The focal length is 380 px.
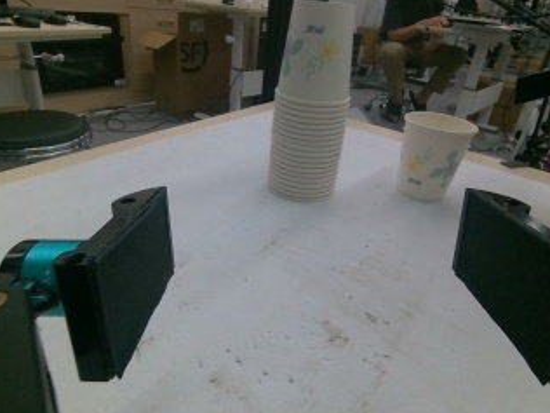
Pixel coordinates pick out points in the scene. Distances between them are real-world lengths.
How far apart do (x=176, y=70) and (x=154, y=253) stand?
2.653 meters

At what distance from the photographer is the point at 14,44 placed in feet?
5.874

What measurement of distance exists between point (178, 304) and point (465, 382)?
17.6 cm

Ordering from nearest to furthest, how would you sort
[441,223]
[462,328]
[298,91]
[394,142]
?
[462,328], [298,91], [441,223], [394,142]

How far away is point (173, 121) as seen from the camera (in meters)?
2.604

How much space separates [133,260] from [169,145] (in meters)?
0.425

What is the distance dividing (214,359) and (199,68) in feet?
8.690

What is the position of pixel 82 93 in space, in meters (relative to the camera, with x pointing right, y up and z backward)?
(-1.302, 0.766, -2.562)

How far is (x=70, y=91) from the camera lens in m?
2.515

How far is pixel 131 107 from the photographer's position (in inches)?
110.58

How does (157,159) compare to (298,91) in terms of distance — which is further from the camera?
(157,159)

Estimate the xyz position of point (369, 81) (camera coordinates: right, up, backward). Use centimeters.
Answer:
(91.9, 121.4, -364.0)

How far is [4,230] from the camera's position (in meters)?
0.294

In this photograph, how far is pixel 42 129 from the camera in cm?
106.1

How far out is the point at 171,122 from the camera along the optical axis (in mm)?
2576

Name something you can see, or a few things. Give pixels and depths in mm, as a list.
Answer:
- single cup (432,155): 382 mm

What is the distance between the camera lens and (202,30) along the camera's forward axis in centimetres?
250.6

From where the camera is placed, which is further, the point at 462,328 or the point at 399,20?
the point at 399,20
